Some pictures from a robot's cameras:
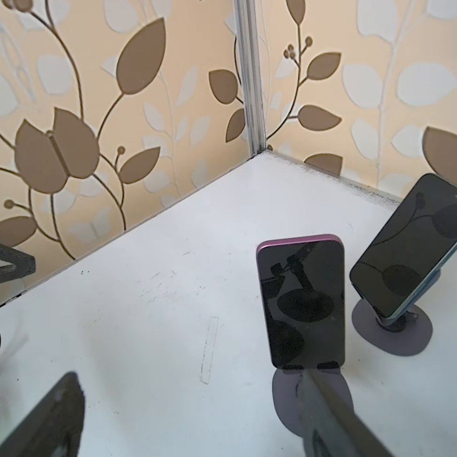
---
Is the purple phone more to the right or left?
right
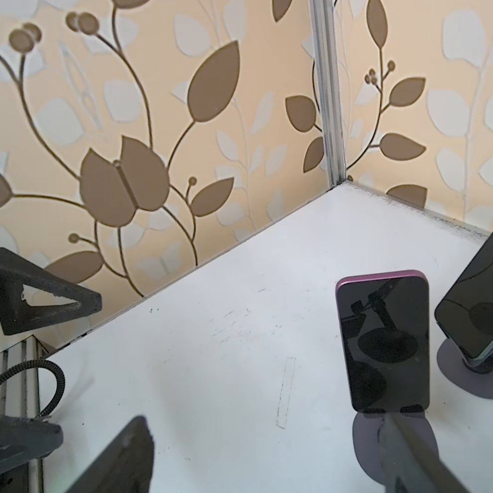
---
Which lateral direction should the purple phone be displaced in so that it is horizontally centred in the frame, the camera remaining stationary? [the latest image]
left
